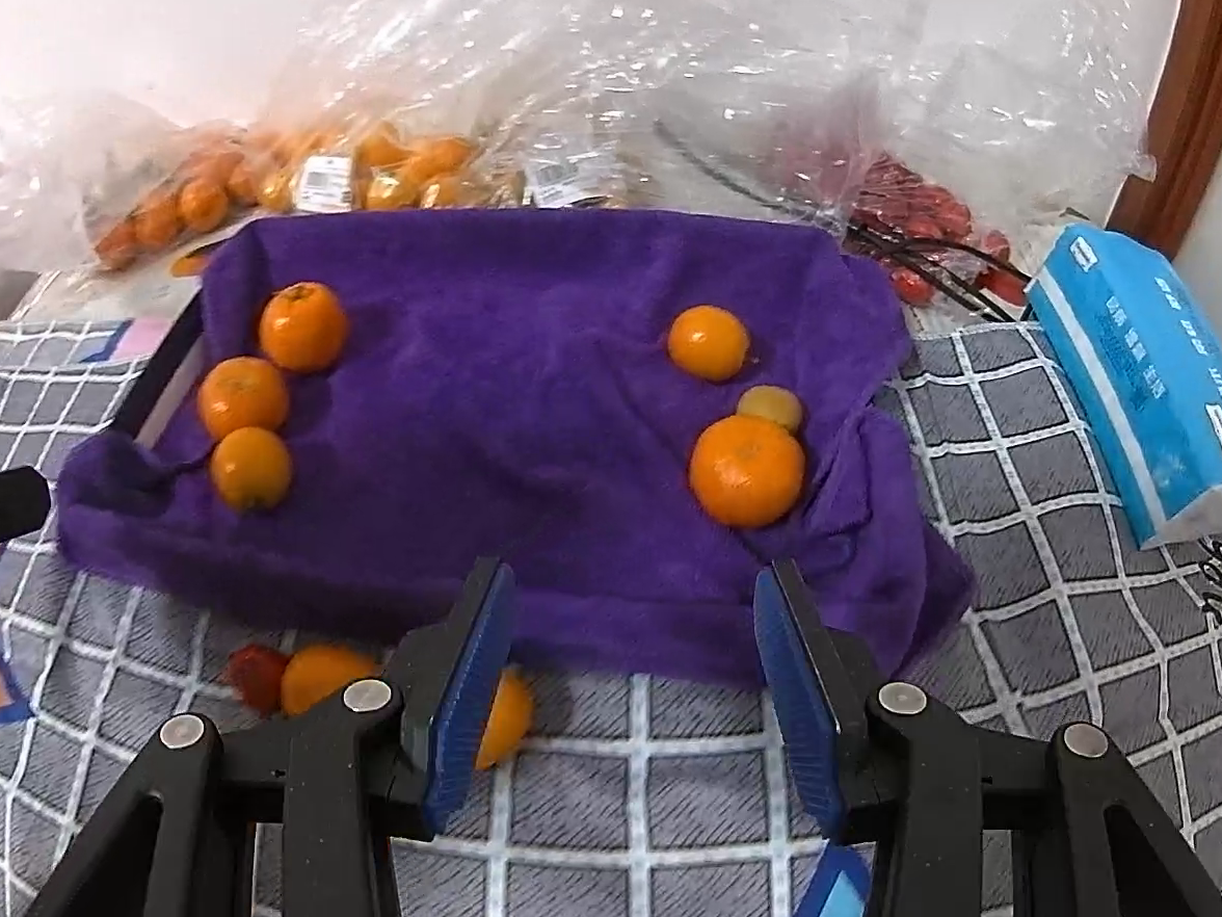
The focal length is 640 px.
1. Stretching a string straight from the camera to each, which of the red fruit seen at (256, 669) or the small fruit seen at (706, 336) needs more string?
The small fruit
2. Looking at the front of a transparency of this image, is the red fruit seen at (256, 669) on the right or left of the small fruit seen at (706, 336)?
Left
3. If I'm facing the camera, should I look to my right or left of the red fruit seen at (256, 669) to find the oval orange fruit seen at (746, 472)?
Left
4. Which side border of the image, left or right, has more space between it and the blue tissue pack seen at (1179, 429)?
Left
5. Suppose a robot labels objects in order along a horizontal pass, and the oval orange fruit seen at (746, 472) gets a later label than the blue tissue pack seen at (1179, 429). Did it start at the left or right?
Right
